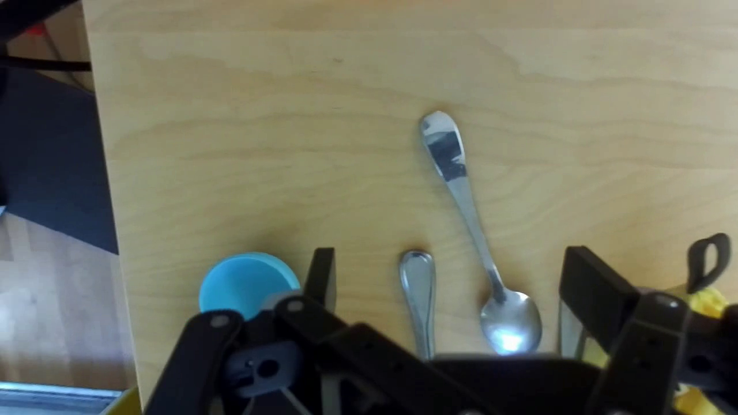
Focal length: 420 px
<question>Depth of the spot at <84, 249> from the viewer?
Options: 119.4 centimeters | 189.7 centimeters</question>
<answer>119.4 centimeters</answer>
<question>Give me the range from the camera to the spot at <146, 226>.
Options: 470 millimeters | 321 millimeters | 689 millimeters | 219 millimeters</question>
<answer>321 millimeters</answer>
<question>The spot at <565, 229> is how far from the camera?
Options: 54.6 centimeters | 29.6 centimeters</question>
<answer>29.6 centimeters</answer>
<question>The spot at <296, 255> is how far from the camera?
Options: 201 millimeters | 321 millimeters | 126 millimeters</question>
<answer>321 millimeters</answer>
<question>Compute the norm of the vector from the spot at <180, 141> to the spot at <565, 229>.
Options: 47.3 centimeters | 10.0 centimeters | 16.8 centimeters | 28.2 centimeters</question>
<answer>28.2 centimeters</answer>
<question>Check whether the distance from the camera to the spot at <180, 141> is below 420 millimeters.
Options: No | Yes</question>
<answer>Yes</answer>
